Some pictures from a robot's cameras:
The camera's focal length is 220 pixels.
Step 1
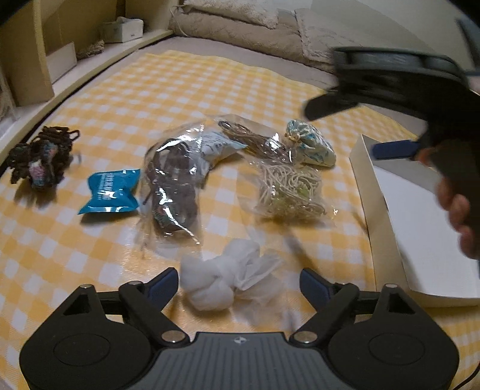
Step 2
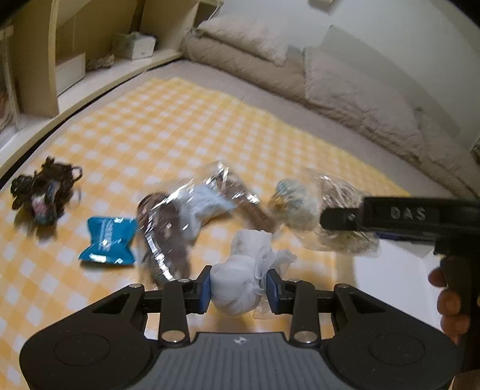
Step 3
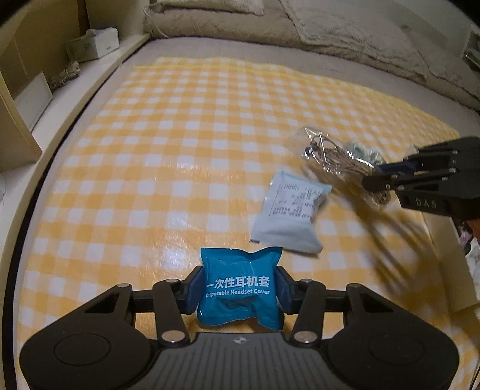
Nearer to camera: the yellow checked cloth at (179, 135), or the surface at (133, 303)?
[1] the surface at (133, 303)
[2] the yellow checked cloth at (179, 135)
1
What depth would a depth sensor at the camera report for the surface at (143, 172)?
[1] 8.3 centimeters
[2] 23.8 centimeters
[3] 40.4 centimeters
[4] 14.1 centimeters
2
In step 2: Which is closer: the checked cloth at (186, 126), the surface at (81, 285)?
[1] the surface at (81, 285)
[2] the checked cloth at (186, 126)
1
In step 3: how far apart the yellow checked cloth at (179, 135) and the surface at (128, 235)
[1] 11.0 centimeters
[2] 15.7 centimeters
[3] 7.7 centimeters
2
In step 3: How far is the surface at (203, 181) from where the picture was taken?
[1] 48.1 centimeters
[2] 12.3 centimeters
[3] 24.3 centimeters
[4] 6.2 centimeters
3
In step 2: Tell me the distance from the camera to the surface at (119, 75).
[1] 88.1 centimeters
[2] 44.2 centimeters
2
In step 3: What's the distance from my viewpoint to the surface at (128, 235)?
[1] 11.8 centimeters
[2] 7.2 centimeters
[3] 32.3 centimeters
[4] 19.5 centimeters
4
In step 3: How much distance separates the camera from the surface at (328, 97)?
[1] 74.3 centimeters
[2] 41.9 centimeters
2
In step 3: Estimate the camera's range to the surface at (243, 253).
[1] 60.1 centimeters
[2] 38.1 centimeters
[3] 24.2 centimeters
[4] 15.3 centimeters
4
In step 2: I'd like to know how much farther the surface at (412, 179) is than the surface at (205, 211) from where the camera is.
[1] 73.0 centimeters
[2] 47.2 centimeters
2
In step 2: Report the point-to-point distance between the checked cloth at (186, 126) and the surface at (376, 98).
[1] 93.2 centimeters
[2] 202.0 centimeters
1
